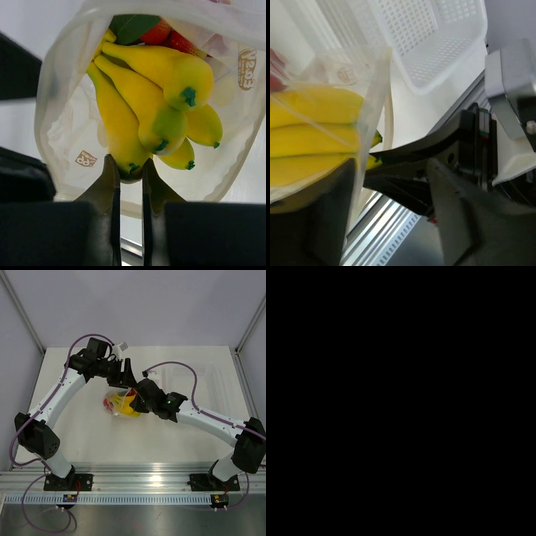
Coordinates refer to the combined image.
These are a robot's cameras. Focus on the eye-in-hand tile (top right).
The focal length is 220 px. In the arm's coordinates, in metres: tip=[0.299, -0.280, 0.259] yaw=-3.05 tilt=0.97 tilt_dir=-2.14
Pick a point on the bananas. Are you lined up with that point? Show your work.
Bananas: pixel (290, 133)
Where the gripper would land if lowered straight down: (289, 127)
Gap right in the picture: about -0.040 m
Gap up in the picture: about 0.013 m, ignoring height (the point only appears below the landing spot because of the viewpoint)
Picture right, in the arm's axes = (cos(yaw), sin(yaw)) = (cos(-3.05), sin(-3.05)) = (-0.996, -0.091)
Picture up, in the arm's axes = (-sin(yaw), cos(yaw)) = (0.091, -0.996)
Move = gap right * picture right + gap up * picture up = -0.040 * (-0.996, -0.091) + 0.013 * (0.091, -0.996) = (0.041, -0.009) m
New position = tip + move = (0.299, -0.280) + (0.041, -0.009) = (0.340, -0.289) m
Length of the move = sqrt(0.041^2 + (-0.009)^2) = 0.042 m
Lined up (within 0.02 m)? 0.042 >= 0.02, so no
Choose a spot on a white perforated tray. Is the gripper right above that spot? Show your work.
White perforated tray: pixel (440, 44)
Where the gripper would land if lowered straight down: (289, 127)
Gap right in the picture: about 0.293 m
Gap up in the picture: about 0.163 m
Picture right, in the arm's axes = (cos(yaw), sin(yaw)) = (cos(-3.05), sin(-3.05)) = (-0.996, -0.091)
Picture up, in the arm's axes = (-sin(yaw), cos(yaw)) = (0.091, -0.996)
Move = gap right * picture right + gap up * picture up = 0.293 * (-0.996, -0.091) + 0.163 * (0.091, -0.996) = (-0.277, -0.189) m
New position = tip + move = (0.299, -0.280) + (-0.277, -0.189) = (0.022, -0.469) m
Length of the move = sqrt((-0.277)^2 + (-0.189)^2) = 0.335 m
Lined up (within 0.02 m)? 0.335 >= 0.02, so no
